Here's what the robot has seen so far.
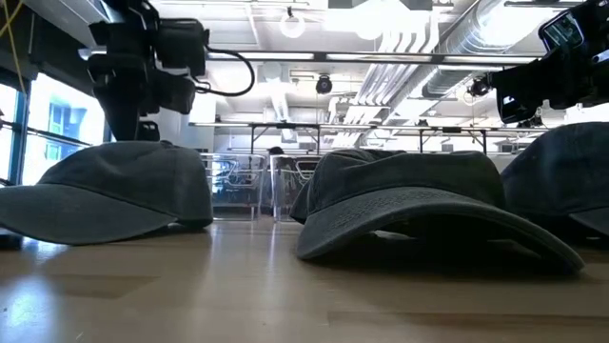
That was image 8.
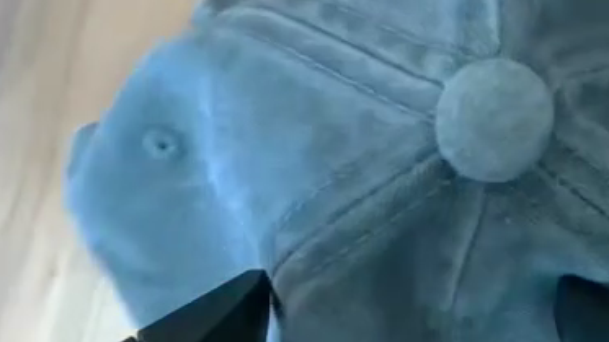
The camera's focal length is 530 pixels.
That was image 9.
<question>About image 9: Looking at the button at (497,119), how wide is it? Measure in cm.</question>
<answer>2.1</answer>
